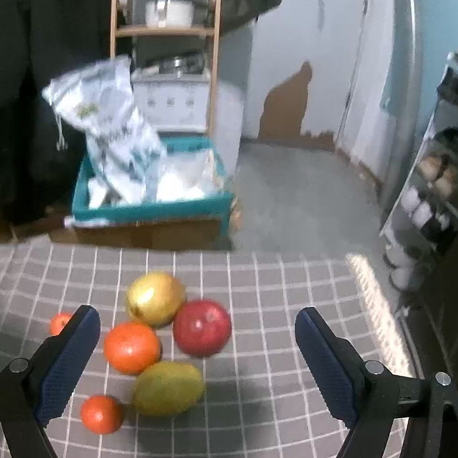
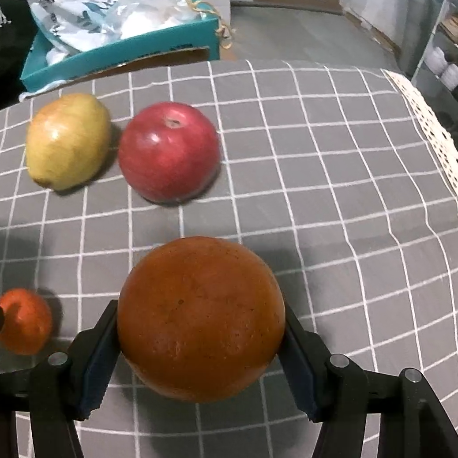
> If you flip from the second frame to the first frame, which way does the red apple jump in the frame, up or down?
down
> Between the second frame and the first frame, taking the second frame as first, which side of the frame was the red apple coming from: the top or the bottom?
the top
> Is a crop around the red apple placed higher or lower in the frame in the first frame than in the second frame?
lower
